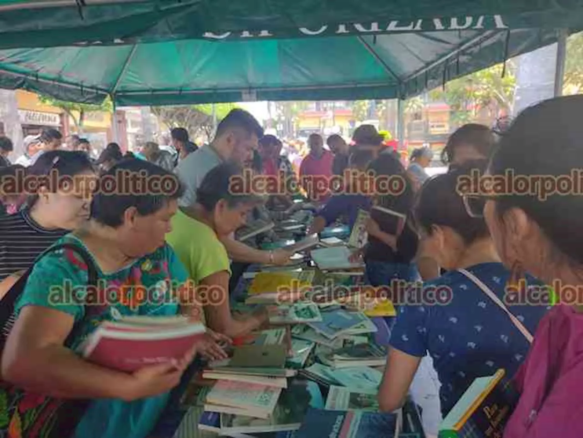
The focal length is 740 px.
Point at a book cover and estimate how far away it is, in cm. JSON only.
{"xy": [140, 346], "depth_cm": 132.9}
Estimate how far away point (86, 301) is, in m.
1.494
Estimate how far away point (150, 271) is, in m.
1.722
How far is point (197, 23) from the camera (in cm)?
190.1
